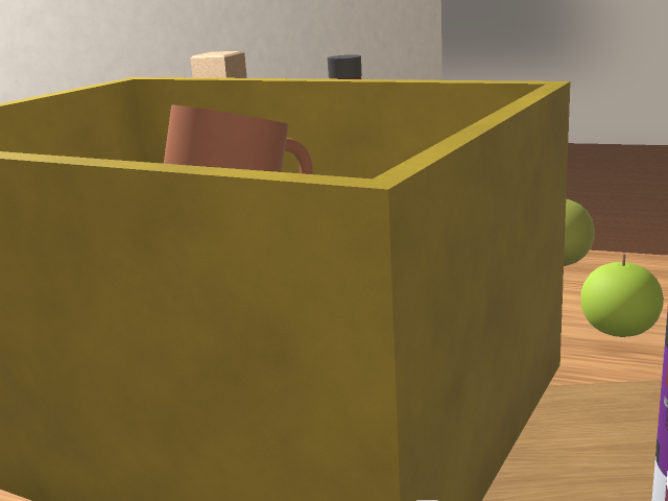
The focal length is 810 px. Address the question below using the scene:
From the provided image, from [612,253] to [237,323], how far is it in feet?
1.971

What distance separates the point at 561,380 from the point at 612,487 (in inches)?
5.37

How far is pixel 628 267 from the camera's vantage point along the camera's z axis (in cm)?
66.1

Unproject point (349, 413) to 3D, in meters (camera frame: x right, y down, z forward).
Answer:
(0.007, 0.073, 0.361)

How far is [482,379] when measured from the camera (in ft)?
1.491

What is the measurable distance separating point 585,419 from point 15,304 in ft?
1.236

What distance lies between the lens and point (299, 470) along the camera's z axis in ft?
1.269

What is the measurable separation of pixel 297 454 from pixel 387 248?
0.121 meters

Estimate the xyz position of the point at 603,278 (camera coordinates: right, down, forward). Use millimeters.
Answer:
(220, 23, 658)

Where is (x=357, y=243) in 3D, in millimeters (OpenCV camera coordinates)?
(10, -3, 330)

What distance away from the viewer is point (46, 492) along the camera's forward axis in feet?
1.627

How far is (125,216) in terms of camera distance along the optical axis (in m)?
0.389

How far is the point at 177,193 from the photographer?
1.209 ft

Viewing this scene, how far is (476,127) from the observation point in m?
0.423

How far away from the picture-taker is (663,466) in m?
0.427

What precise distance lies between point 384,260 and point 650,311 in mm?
399

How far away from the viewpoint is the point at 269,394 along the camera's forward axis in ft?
1.248

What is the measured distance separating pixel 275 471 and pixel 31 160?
198 mm
